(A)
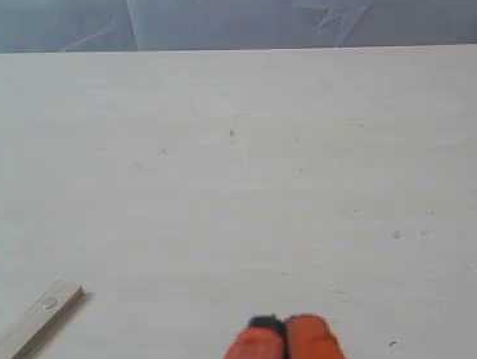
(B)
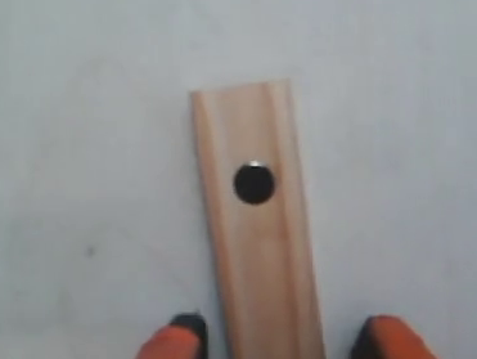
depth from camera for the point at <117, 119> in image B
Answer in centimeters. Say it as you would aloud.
eleven centimetres
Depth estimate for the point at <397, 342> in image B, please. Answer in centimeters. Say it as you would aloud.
ten centimetres
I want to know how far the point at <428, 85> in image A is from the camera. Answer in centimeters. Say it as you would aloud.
fifty-seven centimetres
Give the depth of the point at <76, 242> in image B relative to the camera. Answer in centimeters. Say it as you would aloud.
twelve centimetres
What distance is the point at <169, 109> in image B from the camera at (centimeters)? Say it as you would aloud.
eleven centimetres
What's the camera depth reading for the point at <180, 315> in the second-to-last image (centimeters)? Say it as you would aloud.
thirty-six centimetres
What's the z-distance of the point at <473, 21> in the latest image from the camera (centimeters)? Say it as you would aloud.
eleven centimetres
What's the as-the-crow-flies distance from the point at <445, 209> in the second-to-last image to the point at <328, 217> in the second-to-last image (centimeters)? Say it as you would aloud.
eight centimetres
